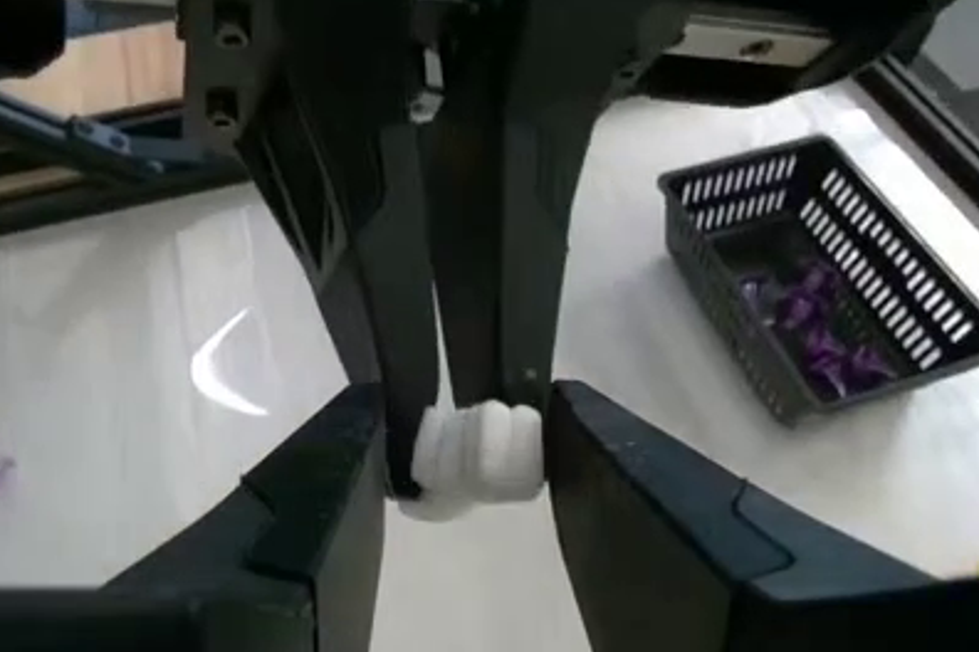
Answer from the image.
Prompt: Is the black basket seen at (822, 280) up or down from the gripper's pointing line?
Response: Down

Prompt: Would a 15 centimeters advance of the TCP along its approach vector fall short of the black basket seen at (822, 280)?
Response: Yes

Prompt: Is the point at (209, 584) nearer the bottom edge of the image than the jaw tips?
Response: Yes

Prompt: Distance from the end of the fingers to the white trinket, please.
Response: 0.7 centimeters

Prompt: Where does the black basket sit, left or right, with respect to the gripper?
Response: Right

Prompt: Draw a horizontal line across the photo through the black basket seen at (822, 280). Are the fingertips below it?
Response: Yes

